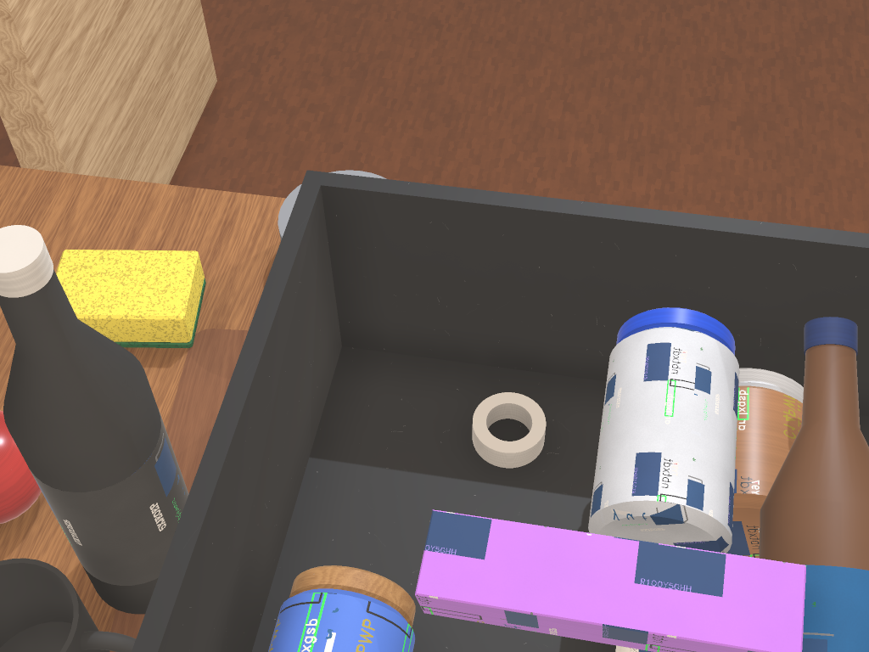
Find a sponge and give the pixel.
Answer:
[136,295]

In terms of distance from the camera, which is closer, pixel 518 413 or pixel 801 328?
pixel 801 328

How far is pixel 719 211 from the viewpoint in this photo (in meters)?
2.130

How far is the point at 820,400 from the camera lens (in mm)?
655

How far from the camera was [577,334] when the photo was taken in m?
0.804

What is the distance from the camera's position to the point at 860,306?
0.731 meters

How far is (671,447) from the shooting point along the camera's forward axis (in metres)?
0.631

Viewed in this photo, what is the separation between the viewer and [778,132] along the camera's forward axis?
2.266 m

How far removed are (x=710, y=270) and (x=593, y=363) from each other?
12.9 cm

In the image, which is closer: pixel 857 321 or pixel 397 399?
pixel 857 321

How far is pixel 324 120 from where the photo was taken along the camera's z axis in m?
2.314

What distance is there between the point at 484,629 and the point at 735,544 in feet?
0.541

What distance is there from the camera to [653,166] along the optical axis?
2.210 meters

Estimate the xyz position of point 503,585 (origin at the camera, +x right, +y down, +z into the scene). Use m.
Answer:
(0.035, 0.132, 0.584)

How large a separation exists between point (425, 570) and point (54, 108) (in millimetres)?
1327

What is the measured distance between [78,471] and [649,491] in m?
0.303

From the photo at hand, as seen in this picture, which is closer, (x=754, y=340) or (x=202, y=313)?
(x=754, y=340)

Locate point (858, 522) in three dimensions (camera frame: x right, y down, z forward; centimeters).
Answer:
(22.3, 10.3, 60.3)
